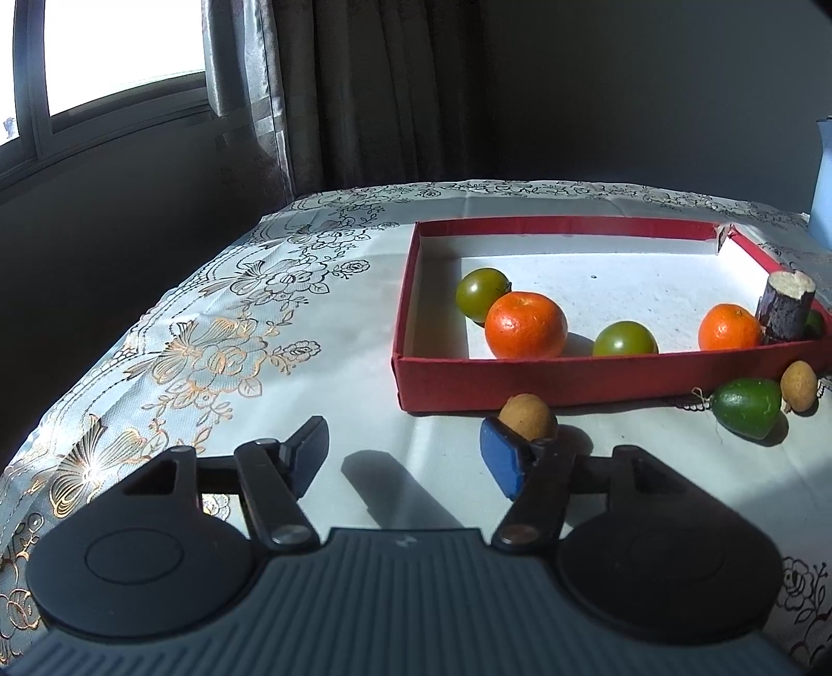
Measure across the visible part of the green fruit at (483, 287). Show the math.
True span ≈ 3.3 cm
Edge pixels: (463, 312), (498, 270)
Span in the image = √((498 − 463)² + (312 − 270)²) = 55 px
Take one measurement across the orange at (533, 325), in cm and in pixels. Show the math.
True span ≈ 4.3 cm
Edge pixels: (484, 324), (567, 326)
Span in the image = √((567 − 484)² + (326 − 324)²) = 83 px
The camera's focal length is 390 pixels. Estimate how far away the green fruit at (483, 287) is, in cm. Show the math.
Depth = focal length × true span ÷ span in the image = 390 × 3.3 ÷ 55 = 23.4 cm
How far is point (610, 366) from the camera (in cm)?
15.2
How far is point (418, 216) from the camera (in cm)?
43.8
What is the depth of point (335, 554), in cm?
5.5
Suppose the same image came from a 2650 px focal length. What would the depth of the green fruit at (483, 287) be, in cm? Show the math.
Depth = focal length × true span ÷ span in the image = 2650 × 3.3 ÷ 55 = 159.0 cm
